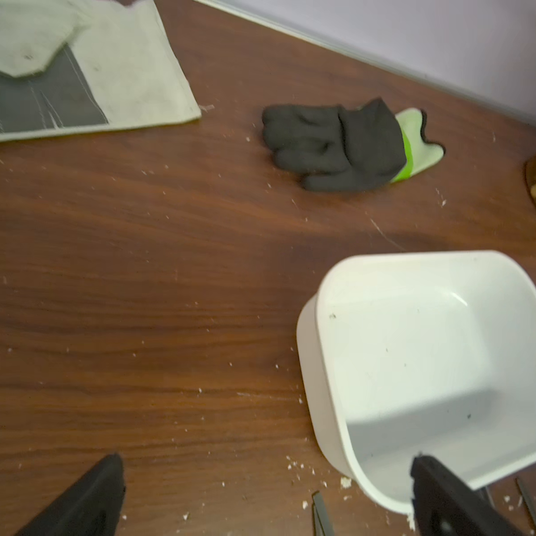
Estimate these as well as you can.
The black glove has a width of 97 mm.
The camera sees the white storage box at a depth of 300 mm.
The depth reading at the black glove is 325 mm.
